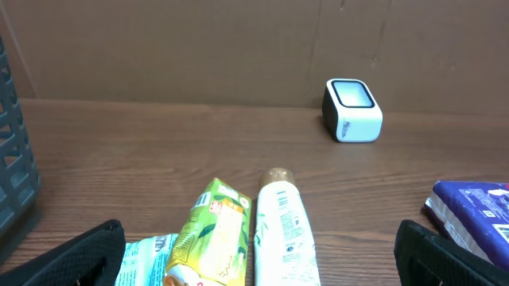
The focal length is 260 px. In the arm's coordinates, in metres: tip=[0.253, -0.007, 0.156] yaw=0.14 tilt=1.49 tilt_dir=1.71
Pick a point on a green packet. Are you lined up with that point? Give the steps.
Green packet: pixel (207, 261)
Where the gripper would land if it went straight down: below the image
Offset right in the image ≈ -0.031 m
Offset up in the image ≈ 0.075 m
Image right, in the arm's axes = (cos(yaw), sin(yaw)) = (cos(0.14), sin(0.14)) = (0.990, 0.140)
Image up, in the arm's axes = (-sin(yaw), cos(yaw)) = (-0.140, 0.990)
Move = offset right · image right + offset up · image up = -0.031 · (0.990, 0.140) + 0.075 · (-0.140, 0.990) = (-0.041, 0.070) m
New position = tip + move = (0.253, -0.007) + (-0.041, 0.070) = (0.212, 0.063) m
Distance to move = √((-0.041)² + 0.070²) = 0.081 m
Lined up (within 0.02 m)? 0.081 ≥ 0.02, so no
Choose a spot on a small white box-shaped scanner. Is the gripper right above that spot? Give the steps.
Small white box-shaped scanner: pixel (351, 110)
Where the gripper would land if it went straight down: below the image
Offset right in the image ≈ 0.185 m
Offset up in the image ≈ 0.381 m
Image right, in the arm's axes = (cos(yaw), sin(yaw)) = (cos(0.14), sin(0.14)) = (0.990, 0.140)
Image up, in the arm's axes = (-sin(yaw), cos(yaw)) = (-0.140, 0.990)
Move = offset right · image right + offset up · image up = 0.185 · (0.990, 0.140) + 0.381 · (-0.140, 0.990) = (0.130, 0.403) m
New position = tip + move = (0.253, -0.007) + (0.130, 0.403) = (0.383, 0.396) m
Distance to move = √(0.130² + 0.403²) = 0.423 m
Lined up (within 0.02 m)? 0.423 ≥ 0.02, so no
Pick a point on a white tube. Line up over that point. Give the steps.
White tube: pixel (285, 254)
Where the gripper would land if it went straight down: below the image
Offset right in the image ≈ 0.038 m
Offset up in the image ≈ 0.088 m
Image right, in the arm's axes = (cos(yaw), sin(yaw)) = (cos(0.14), sin(0.14)) = (0.990, 0.140)
Image up, in the arm's axes = (-sin(yaw), cos(yaw)) = (-0.140, 0.990)
Move = offset right · image right + offset up · image up = 0.038 · (0.990, 0.140) + 0.088 · (-0.140, 0.990) = (0.025, 0.092) m
New position = tip + move = (0.253, -0.007) + (0.025, 0.092) = (0.278, 0.085) m
Distance to move = √(0.025² + 0.092²) = 0.095 m
Lined up already (within 0.02 m)? 0.095 ≥ 0.02, so no
